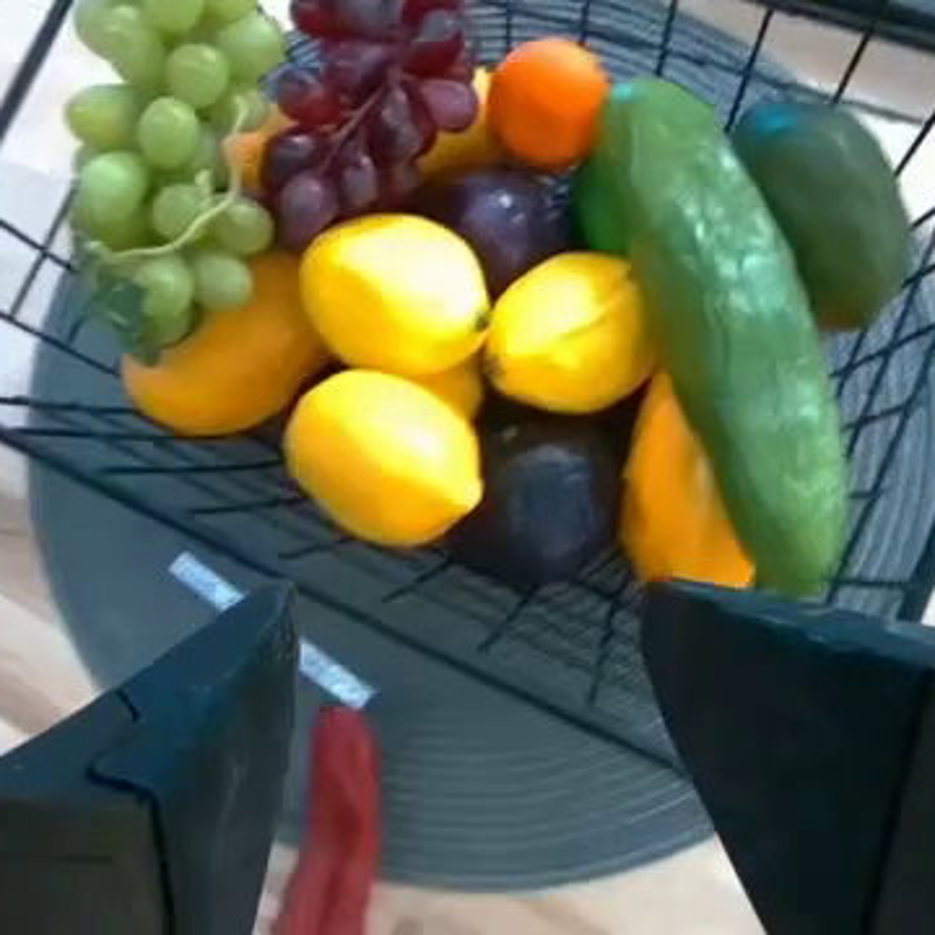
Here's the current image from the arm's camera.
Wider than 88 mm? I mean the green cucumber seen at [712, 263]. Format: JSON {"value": false}
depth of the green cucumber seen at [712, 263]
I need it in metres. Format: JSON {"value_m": 0.246}
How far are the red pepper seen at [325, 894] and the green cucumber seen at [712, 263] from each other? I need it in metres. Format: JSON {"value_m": 0.243}
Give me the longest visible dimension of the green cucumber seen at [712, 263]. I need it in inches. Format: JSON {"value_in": 6.3}
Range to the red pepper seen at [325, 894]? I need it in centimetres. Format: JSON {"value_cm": 29.1}
